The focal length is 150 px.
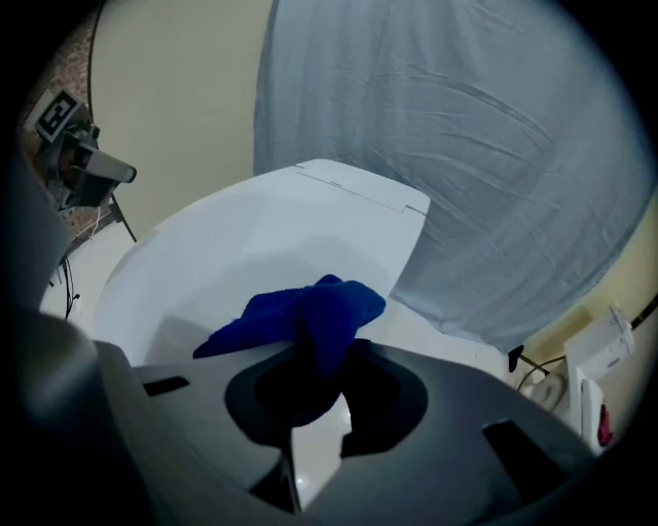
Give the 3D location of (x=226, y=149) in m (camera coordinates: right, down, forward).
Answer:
(-0.575, -0.613, 0.647)

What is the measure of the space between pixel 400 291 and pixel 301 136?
2.849 ft

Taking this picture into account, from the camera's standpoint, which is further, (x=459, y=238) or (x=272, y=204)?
(x=459, y=238)

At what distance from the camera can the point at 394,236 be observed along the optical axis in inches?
9.71

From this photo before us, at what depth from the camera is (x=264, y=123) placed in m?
0.674

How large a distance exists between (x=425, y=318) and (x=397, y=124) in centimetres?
83.9

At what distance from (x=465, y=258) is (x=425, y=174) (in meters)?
0.336

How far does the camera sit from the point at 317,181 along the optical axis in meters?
0.356

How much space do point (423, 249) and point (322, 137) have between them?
0.618 m

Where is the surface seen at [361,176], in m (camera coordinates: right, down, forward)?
(0.085, -0.243, 0.408)

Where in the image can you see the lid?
(238, 247)

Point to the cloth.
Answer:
[303, 318]

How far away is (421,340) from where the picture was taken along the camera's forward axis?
0.648 metres

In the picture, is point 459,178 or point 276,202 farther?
point 459,178

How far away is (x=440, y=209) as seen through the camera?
0.445 meters

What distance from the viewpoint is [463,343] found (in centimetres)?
63.5

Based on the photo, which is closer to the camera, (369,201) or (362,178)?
(369,201)

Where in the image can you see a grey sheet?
[464,154]

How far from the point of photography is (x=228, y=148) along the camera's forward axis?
0.652 m

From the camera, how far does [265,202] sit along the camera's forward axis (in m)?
0.276
